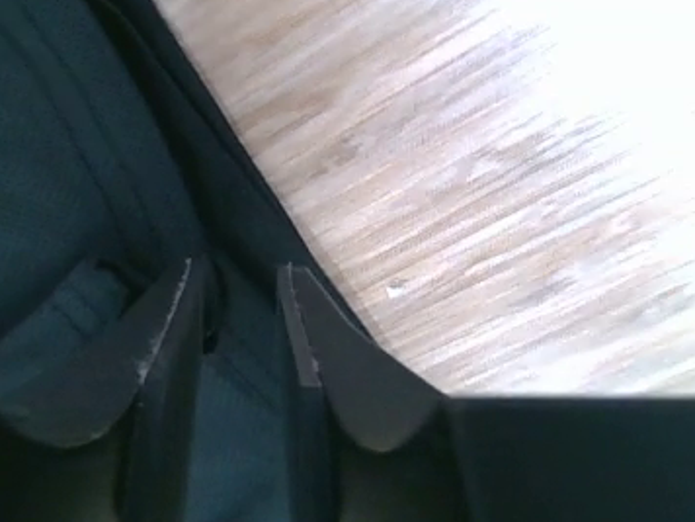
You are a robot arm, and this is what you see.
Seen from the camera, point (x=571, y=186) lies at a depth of 16.3 centimetres.
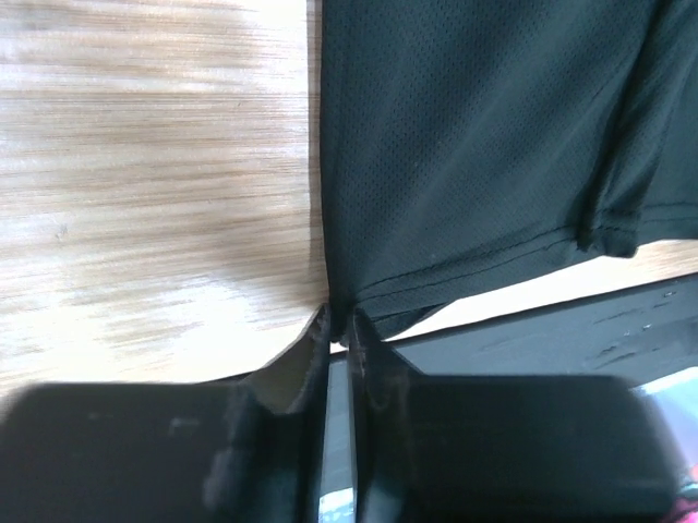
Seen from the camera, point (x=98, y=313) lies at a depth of 11.9 centimetres.
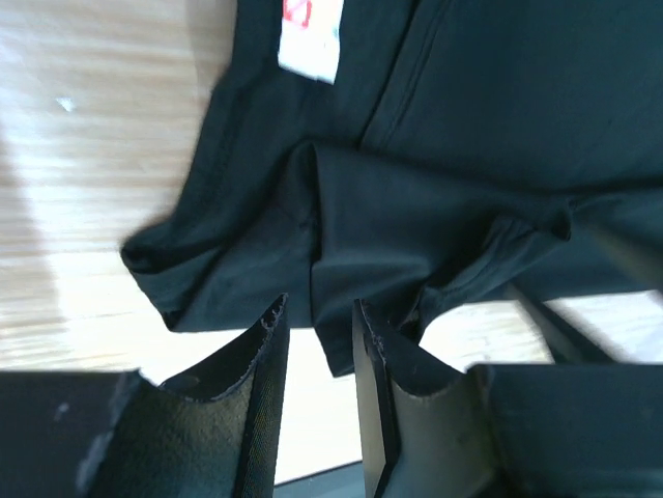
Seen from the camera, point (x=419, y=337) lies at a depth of 21.8 centimetres.
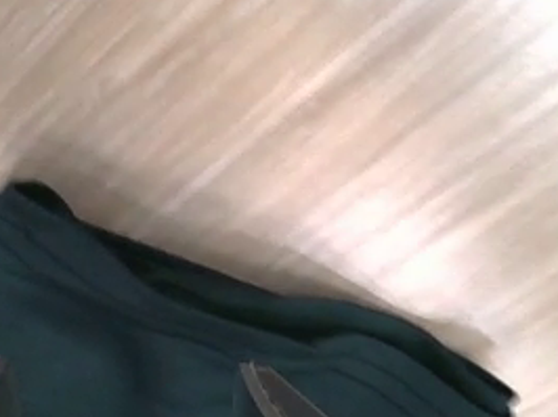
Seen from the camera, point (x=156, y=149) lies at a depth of 21.5 centimetres.
